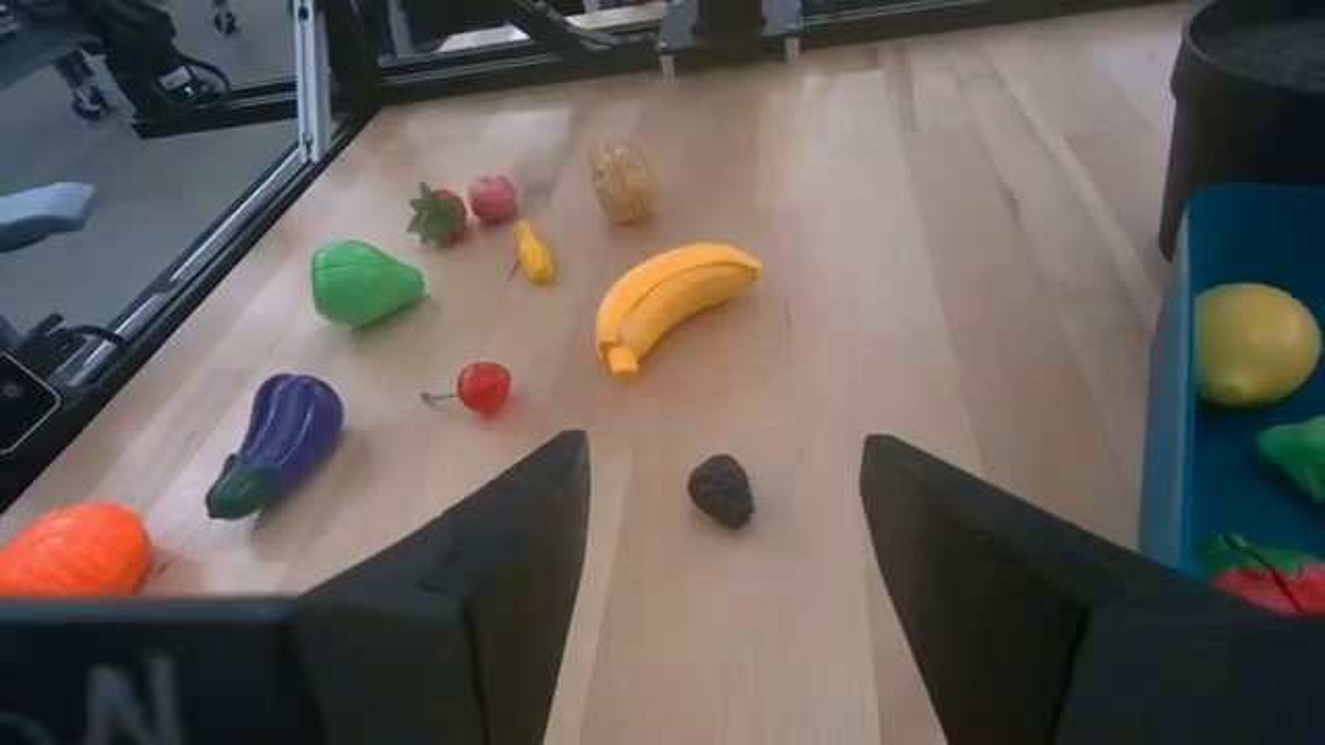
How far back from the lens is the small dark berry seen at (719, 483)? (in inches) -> 10.1 inches.
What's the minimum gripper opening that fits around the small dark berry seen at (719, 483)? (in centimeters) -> 2.7 centimeters.
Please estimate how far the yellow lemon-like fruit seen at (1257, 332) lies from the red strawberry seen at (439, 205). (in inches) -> 16.5 inches.
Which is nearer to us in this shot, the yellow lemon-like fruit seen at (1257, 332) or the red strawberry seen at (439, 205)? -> The yellow lemon-like fruit.
